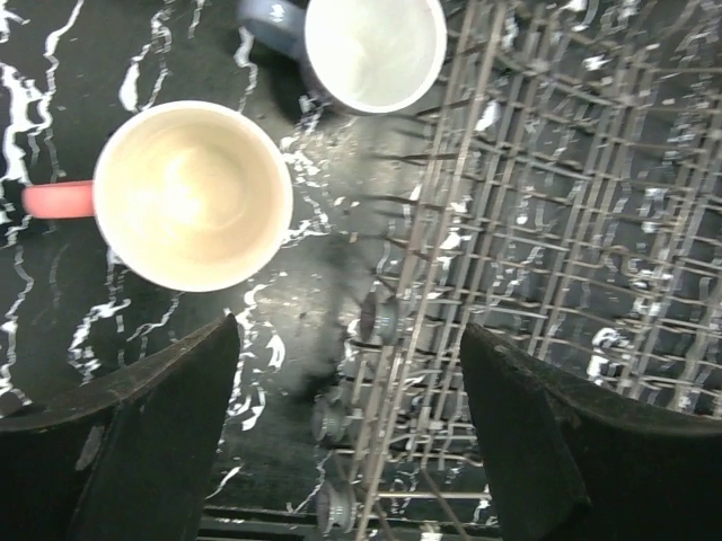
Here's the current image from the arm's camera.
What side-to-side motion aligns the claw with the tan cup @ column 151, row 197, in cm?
left 9.6cm
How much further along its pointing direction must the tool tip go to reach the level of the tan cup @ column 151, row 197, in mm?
82mm
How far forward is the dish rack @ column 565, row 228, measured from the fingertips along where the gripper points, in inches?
7.2in
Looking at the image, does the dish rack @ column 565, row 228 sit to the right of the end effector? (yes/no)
yes
